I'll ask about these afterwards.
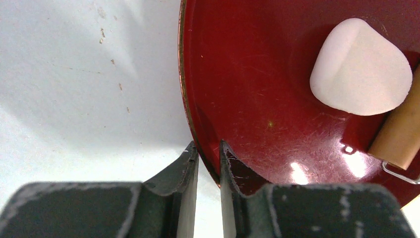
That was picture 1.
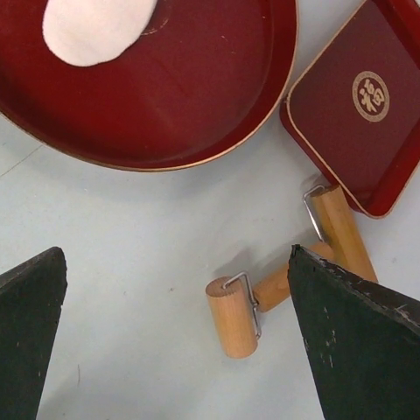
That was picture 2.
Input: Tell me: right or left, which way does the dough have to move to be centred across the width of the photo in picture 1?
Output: Left
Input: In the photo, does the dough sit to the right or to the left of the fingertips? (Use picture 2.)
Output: Left
